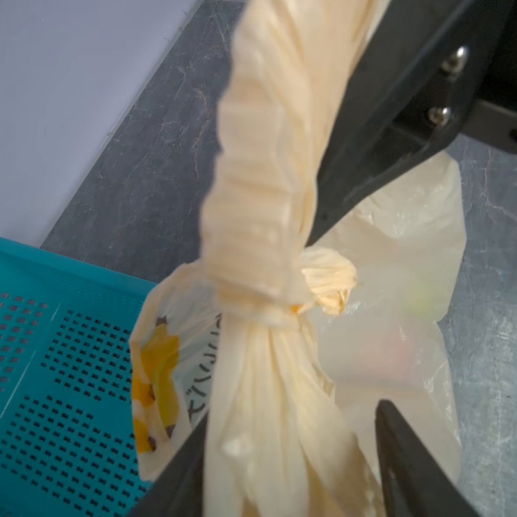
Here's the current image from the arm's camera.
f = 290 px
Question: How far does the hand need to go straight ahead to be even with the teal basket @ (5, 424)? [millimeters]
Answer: roughly 163 mm

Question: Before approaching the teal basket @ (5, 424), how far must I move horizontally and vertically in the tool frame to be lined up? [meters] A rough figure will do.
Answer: left: 0.34 m, down: 0.23 m

